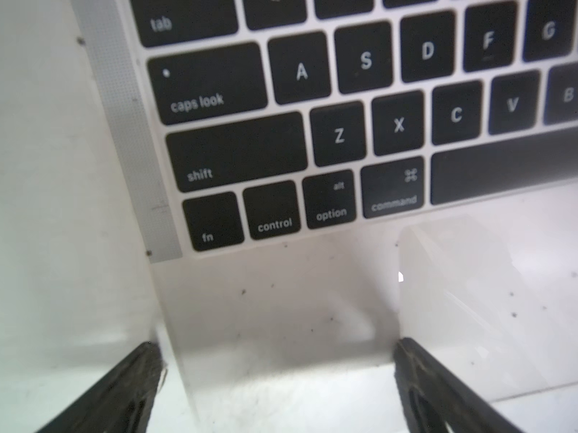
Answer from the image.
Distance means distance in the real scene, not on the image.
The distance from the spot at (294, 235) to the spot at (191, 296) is 4.1 centimeters.
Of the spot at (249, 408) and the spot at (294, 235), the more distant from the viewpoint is the spot at (249, 408).
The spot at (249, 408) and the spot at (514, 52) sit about 15.0 centimeters from each other.
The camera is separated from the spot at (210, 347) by 9.1 centimeters.
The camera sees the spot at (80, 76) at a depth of 6.8 centimeters.
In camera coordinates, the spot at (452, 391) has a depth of 6.9 centimeters.
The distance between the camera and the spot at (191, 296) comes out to 8.4 centimeters.
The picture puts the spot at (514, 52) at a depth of 7.4 centimeters.
